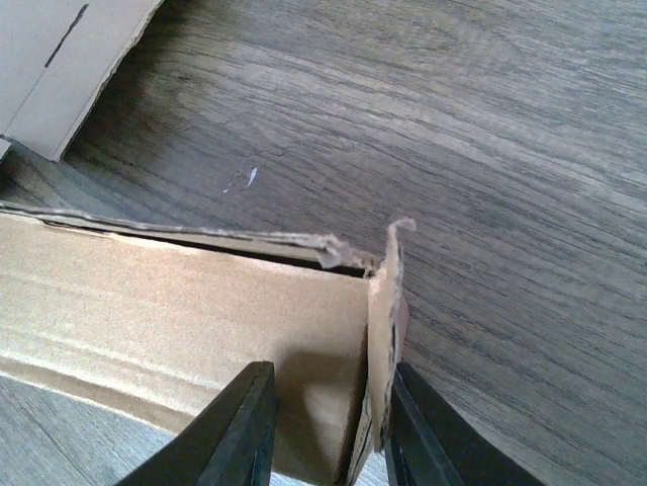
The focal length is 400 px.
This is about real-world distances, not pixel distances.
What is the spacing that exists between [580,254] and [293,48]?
193mm

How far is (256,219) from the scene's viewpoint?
8.47 inches

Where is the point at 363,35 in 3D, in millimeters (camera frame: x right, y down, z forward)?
(24, -121, 229)

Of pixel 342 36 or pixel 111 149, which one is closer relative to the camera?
pixel 342 36

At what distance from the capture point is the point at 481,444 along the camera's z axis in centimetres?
5.8

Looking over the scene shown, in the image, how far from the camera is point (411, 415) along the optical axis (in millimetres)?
72

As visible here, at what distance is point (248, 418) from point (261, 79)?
0.706 ft

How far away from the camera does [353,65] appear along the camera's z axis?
22.5cm

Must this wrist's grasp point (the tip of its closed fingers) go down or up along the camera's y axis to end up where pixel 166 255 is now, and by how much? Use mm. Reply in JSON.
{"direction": "up", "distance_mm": 31}

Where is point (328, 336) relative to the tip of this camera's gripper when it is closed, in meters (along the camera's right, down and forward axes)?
(0.000, -0.012, 0.001)

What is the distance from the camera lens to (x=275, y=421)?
0.091 meters

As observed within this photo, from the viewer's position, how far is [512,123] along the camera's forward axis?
19.1 cm

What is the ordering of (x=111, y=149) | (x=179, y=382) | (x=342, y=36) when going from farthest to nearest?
(x=111, y=149)
(x=342, y=36)
(x=179, y=382)

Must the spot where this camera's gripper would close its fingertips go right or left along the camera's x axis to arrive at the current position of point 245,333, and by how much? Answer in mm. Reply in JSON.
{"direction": "left", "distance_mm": 21}

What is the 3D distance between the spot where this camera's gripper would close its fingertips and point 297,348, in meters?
0.011

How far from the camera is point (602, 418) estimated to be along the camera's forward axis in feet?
0.494

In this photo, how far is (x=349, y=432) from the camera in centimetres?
8.9

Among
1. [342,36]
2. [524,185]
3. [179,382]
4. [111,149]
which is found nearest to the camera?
[179,382]

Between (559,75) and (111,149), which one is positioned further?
(111,149)

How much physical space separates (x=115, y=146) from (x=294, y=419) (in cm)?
23.6

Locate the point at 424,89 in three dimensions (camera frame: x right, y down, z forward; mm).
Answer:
(55, -81, 209)

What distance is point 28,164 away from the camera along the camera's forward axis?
10.91 inches

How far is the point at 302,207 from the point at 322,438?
13.7 centimetres

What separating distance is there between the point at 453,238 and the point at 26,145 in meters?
0.296

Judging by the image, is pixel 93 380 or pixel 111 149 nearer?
pixel 93 380

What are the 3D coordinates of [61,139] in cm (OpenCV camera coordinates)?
(-18.0, -7.2, 27.0)

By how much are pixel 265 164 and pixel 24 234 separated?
12.1 cm
